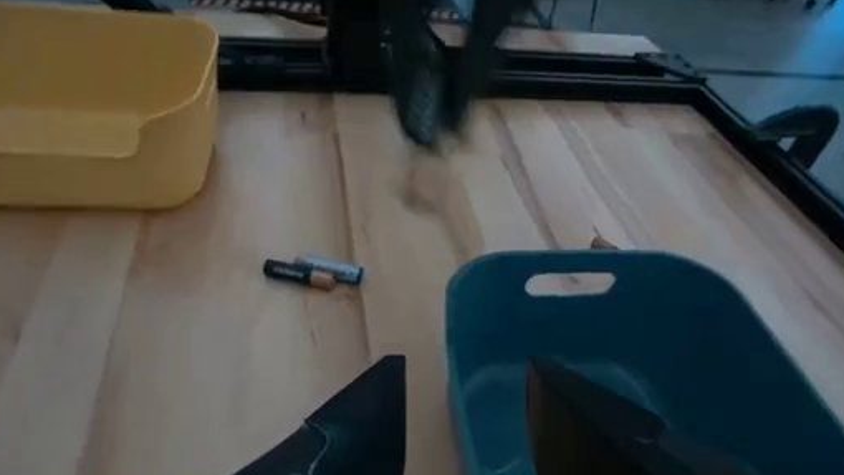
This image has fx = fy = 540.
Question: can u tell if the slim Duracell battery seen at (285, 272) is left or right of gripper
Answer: Aligning the TCP with the slim Duracell battery seen at (285, 272) requires a shift to the left.

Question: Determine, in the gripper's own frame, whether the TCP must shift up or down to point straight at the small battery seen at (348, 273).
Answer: For pointing at the small battery seen at (348, 273), the required vertical shift in the gripper's frame is down.

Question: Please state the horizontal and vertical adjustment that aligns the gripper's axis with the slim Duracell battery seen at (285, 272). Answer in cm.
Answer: To center the slim Duracell battery seen at (285, 272) on the tool axis, the gripper moves 8.7 cm to the left and 5.2 cm down.

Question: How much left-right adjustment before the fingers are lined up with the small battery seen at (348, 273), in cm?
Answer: I need to move sideways to line up with the small battery seen at (348, 273), and the move is 4.9 cm to the left.

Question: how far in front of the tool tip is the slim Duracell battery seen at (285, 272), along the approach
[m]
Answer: In the pointing direction, the distance still to close between the jaws and the slim Duracell battery seen at (285, 272) is 0.214 m.

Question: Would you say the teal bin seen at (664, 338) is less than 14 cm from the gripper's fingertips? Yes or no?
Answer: No.

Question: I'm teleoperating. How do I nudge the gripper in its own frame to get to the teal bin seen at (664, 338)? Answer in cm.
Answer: The TCP reaches the teal bin seen at (664, 338) after a tool-frame translation of 12.3 cm to the right, 7.0 cm down and 16.1 cm forward.

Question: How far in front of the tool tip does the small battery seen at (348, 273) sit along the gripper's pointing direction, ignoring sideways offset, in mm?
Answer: Counting only the direction the gripper points, the small battery seen at (348, 273) is ahead of the jaw tips by 218 mm.

